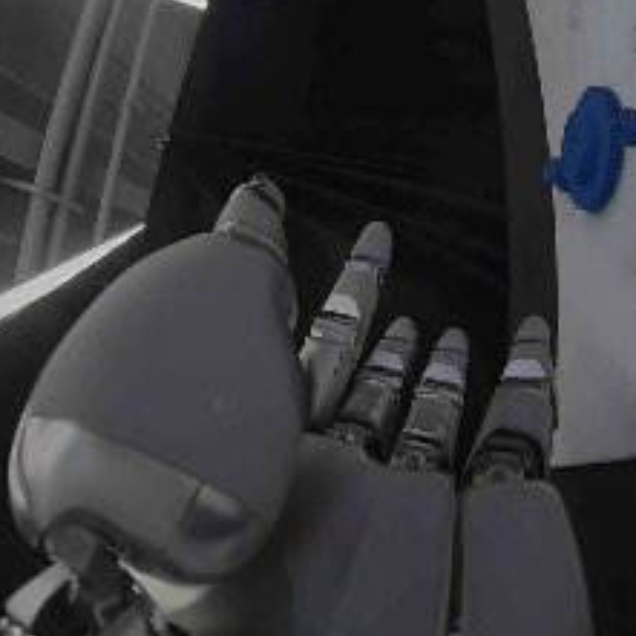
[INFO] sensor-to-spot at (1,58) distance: 1.28 m.
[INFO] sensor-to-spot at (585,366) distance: 0.16 m.
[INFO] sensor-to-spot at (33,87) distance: 1.48 m.
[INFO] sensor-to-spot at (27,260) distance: 1.59 m.
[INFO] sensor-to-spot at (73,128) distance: 1.63 m.
